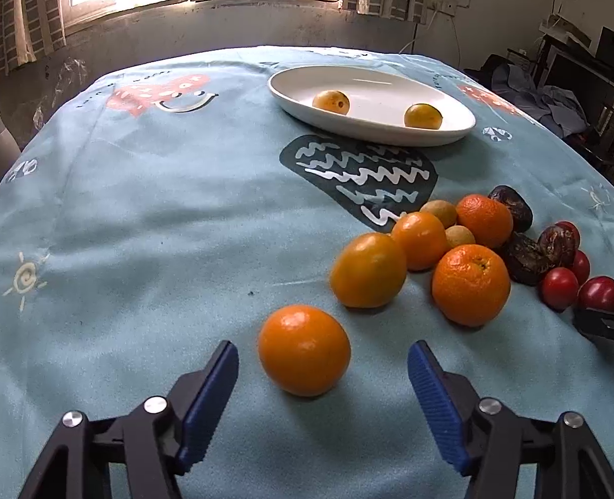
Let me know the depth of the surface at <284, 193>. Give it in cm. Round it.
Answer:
22 centimeters
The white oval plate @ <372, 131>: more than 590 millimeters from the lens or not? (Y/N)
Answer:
N
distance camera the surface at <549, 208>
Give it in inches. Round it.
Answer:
9 inches
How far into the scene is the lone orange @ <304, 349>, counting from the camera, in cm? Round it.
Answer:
11 centimeters
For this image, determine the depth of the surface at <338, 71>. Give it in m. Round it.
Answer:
0.41 meters
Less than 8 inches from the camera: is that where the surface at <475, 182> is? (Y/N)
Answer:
N
